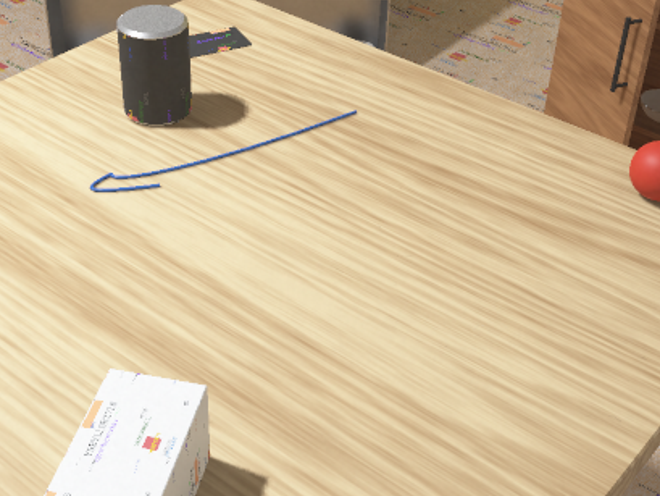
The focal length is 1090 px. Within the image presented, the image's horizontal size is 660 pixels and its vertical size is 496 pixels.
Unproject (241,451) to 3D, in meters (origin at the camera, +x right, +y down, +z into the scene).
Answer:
(-0.066, 0.149, 0.802)

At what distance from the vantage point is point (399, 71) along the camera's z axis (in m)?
1.270

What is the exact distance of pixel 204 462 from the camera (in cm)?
78.0

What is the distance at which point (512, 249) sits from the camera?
1.008m

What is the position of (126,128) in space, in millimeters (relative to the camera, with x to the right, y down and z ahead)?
(-217, -127, 1150)

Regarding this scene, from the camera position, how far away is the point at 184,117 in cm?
116.3

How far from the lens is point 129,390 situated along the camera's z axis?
2.448 feet

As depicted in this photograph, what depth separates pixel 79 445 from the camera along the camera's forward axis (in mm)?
705

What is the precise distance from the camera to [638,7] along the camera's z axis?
2104 millimetres

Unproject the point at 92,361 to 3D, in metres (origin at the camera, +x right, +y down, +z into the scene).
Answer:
(-0.191, 0.091, 0.870)

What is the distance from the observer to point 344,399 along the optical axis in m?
0.848

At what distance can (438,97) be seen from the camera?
4.018 ft
